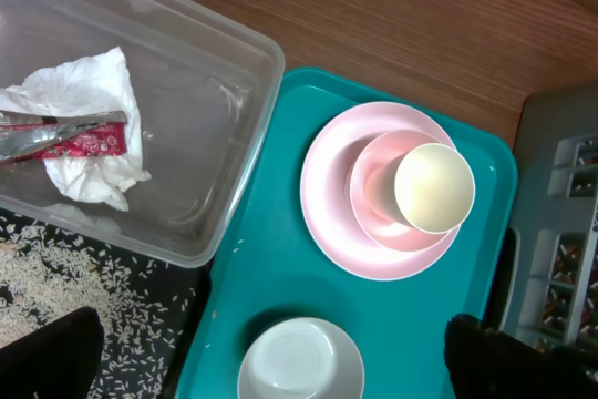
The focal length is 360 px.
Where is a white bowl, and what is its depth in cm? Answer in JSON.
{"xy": [302, 361], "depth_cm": 37.4}
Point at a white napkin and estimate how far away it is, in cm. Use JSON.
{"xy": [83, 88], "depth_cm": 31.9}
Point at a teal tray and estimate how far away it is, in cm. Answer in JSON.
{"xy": [276, 278], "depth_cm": 37.5}
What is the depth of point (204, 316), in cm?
35.6
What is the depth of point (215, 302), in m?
0.362
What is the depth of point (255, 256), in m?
0.372
